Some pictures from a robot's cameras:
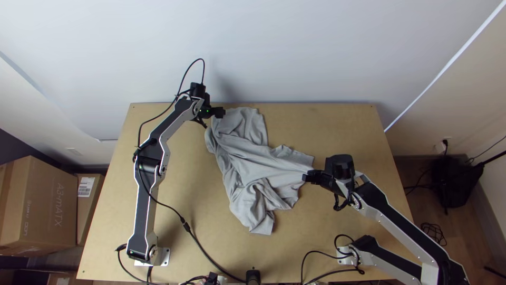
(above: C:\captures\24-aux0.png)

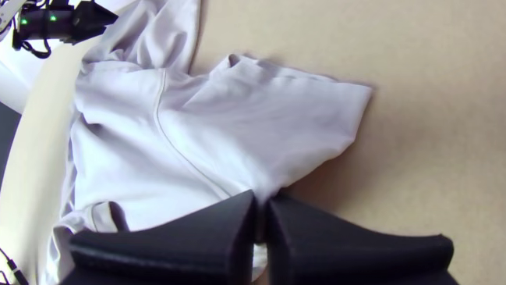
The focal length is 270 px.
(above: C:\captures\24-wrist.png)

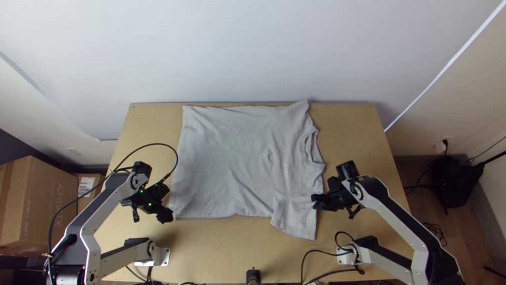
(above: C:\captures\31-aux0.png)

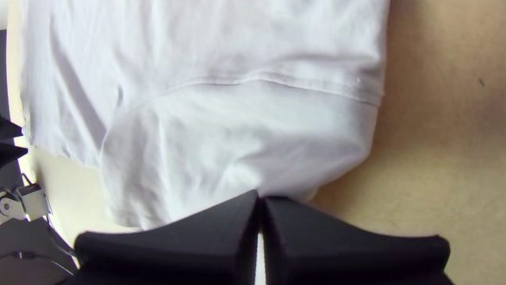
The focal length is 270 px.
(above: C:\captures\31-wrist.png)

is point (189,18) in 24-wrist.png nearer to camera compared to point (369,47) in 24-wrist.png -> no
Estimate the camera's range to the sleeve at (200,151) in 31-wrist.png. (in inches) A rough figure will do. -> 6 inches
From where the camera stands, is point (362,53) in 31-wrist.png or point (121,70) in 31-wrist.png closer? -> point (362,53) in 31-wrist.png
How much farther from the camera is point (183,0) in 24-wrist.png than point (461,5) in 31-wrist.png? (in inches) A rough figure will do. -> 11 inches
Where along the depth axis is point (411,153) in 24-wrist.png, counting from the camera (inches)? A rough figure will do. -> 7 inches
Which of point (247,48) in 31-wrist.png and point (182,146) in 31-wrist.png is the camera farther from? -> point (182,146) in 31-wrist.png
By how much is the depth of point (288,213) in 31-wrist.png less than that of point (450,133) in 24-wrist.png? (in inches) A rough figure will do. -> 4 inches
